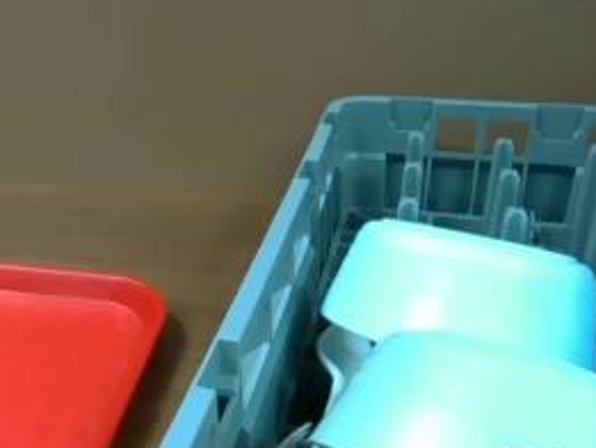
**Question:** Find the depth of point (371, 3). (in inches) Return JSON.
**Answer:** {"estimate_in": 22.4}

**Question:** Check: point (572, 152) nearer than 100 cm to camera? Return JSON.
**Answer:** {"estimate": true}

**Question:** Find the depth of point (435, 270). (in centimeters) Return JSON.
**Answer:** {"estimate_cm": 32.5}

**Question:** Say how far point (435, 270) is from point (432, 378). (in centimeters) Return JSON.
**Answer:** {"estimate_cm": 9.2}

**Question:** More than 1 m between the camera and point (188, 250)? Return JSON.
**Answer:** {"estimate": false}

